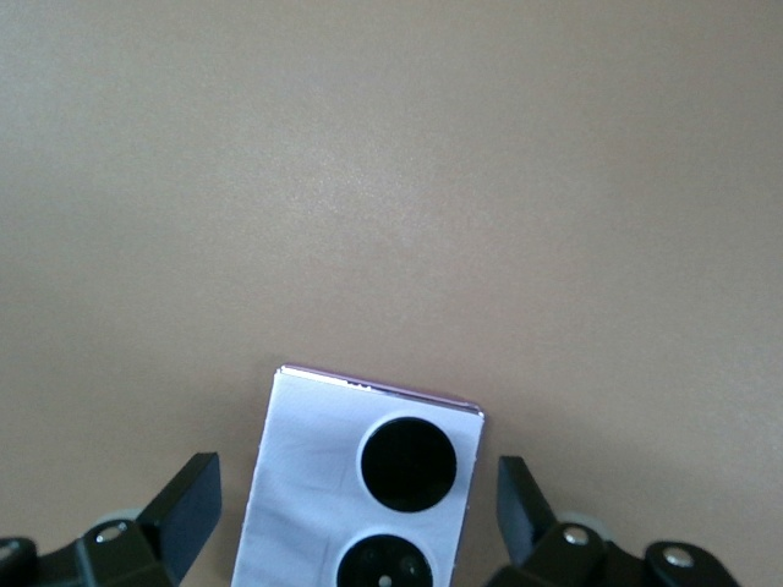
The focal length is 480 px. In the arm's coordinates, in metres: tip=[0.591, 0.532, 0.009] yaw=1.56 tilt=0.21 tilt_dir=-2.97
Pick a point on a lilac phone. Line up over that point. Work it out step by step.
Lilac phone: at (355, 478)
Spot straight below the gripper: (363, 467)
Gap right in the image ≈ -0.002 m
Gap up in the image ≈ -0.002 m
Image right, in the arm's axes = (cos(yaw), sin(yaw)) = (cos(1.56), sin(1.56)) = (0.011, 1.000)
Image up, in the arm's axes = (-sin(yaw), cos(yaw)) = (-1.000, 0.011)
Move = gap right · image right + gap up · image up = -0.002 · (0.011, 1.000) + (-0.002) · (-1.000, 0.011) = (0.002, -0.002) m
New position = tip + move = (0.591, 0.532) + (0.002, -0.002) = (0.593, 0.530) m
Length of the move = √(0.002² + (-0.002)²) = 0.003 m
Lined up already (within 0.02 m)? 0.003 < 0.02, so yes
